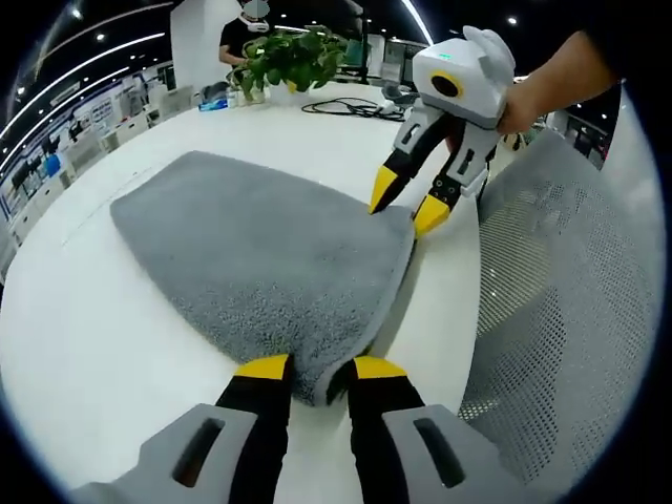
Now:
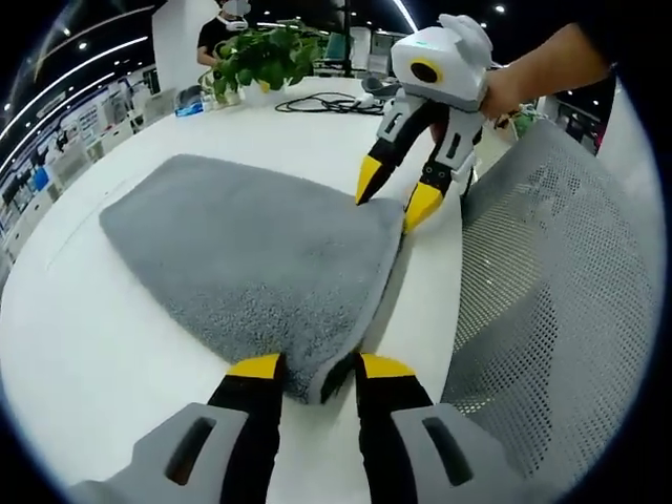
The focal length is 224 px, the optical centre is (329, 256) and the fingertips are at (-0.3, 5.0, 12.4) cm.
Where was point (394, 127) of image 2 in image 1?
[411, 138]
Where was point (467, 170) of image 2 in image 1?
[478, 186]
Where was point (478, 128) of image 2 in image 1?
[492, 146]
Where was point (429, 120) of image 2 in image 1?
[446, 132]
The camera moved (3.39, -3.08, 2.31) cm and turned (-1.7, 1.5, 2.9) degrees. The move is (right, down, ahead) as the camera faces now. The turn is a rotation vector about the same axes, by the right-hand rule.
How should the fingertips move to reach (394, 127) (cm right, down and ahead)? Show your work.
In image 1: (411, 138)
Lens distortion: too large to triangulate
Estimated depth ≈ 18.2 cm
Right of the camera ≈ 6.3 cm
Down from the camera ≈ -12.3 cm
From the fingertips = (right, down, depth) - fingertips = (6.3, -12.3, 18.2) - (-0.3, 5.0, 12.4) = (6.6, -17.3, 5.8) cm
Is that point where the fingertips would close? no
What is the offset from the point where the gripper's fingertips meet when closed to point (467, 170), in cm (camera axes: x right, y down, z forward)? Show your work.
In image 1: (478, 186)
Lens distortion: too large to triangulate
Estimated depth ≈ 15.1 cm
Right of the camera ≈ 11.7 cm
Down from the camera ≈ -7.2 cm
From the fingertips = (right, down, depth) - fingertips = (11.7, -7.2, 15.1) - (-0.3, 5.0, 12.4) = (12.0, -12.2, 2.7) cm
Is that point where the fingertips would close? no
